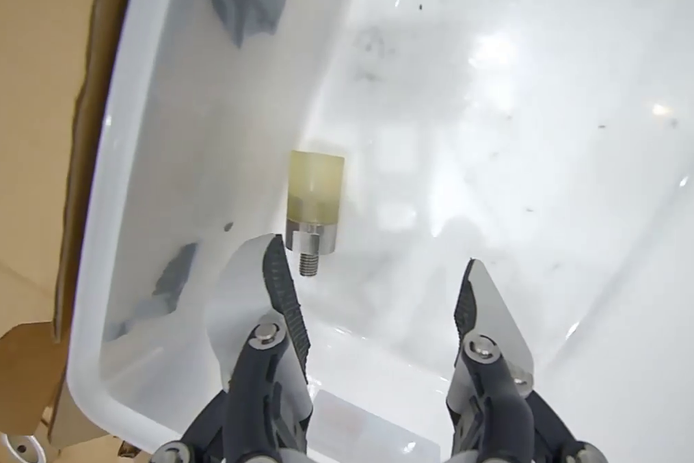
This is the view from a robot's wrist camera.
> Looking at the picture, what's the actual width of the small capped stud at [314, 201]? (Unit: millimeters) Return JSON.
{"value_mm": 24}
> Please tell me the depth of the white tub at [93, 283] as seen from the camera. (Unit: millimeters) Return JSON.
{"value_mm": 87}
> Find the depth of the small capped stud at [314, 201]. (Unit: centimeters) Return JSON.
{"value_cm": 14.7}
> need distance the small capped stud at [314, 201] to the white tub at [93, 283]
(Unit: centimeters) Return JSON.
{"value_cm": 8.5}
